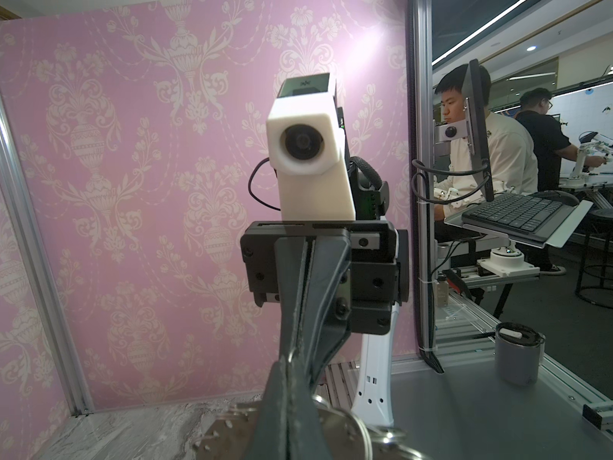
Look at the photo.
> Taking depth into account, what's the distance between the spot at x=291, y=90 and the spot at x=513, y=158? Give it in inches. Roughly is fine.
Around 54 in, point to point.
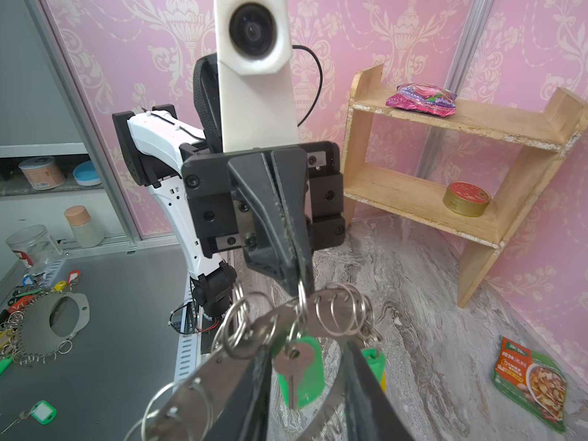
> Taking depth into account, what's the distance between the spot at x=91, y=138 and the spot at x=517, y=241? Give it in inches. Roughly is fine.
Around 44 in, point to point.
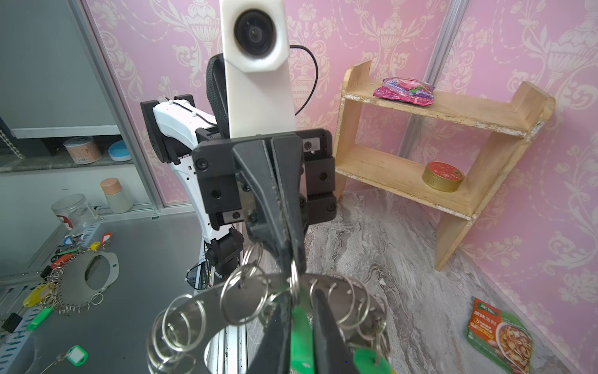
> Taking depth into account, what's the distance between the spot at x=149, y=81 and the spot at x=265, y=185? Give it in inches. Roughly is fine.
Around 27 in, point to point.
